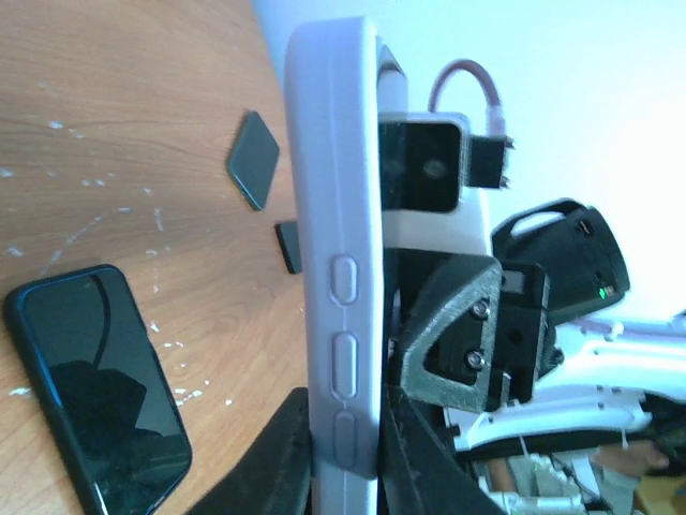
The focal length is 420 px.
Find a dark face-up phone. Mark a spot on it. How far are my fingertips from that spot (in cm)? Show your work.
Where the fingertips would meet: at (345, 412), depth ≈ 9.5 cm
Dark face-up phone: at (77, 327), depth ≈ 23.6 cm
Ahead = object depth − fingertip depth = 23.6 − 9.5 = 14.1 cm
Right of the fingertips ≈ -15.0 cm
Down from the fingertips ≈ 0.4 cm
Straight-line distance = √(ahead² + right² + down²) = √(14.1² + (-15.0)² + 0.4²) = 20.6 cm
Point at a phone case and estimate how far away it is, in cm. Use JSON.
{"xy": [89, 494], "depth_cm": 21.9}
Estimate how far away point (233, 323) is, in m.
0.399
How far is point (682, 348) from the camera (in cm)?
34.3
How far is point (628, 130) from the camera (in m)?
0.640
